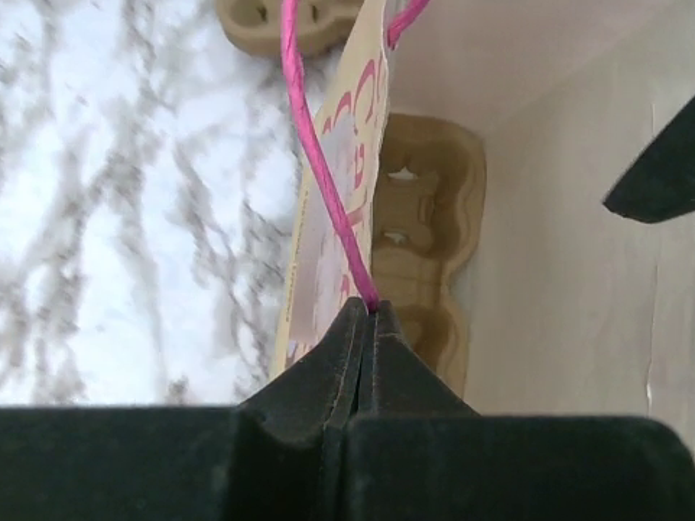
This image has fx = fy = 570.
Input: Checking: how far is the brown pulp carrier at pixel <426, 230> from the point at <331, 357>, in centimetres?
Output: 27.5 centimeters
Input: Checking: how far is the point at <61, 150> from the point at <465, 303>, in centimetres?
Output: 38.7 centimeters
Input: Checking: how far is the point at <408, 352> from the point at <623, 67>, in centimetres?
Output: 18.9 centimeters
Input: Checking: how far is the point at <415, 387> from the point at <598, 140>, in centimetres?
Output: 20.0 centimeters
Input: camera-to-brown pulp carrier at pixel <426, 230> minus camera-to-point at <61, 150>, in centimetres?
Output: -14.6 centimeters
